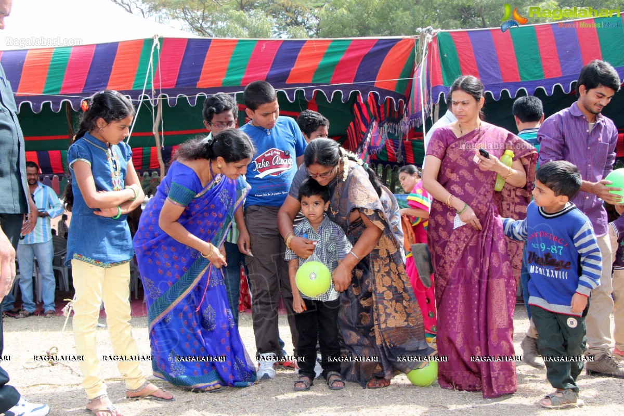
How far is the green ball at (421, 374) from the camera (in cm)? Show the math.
Endpoints: (408, 379), (437, 363)
Actual size ≈ 20.0 cm
Size in the image = √((437 - 408)² + (379 - 363)²) = 33 px
Focal length ≈ 550 px
Distance = focal length · actual size / size in the image = 550 · 20.0 / 33 = 333.3 cm
